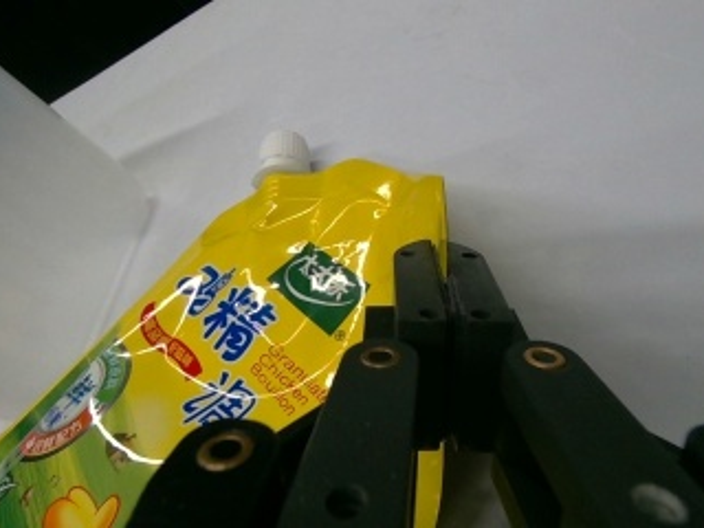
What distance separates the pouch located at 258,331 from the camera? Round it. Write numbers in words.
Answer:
Fifteen centimetres.
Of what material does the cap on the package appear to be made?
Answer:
The cap appears to be made of white plastic.
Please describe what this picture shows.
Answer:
A black robotic gripper is positioned at the edge of a yellow pouch of granulated chicken bouillon, which rests on a white surface.
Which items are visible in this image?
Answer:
A yellow spouted pouch, a black gripper, and white surfaces are visible.
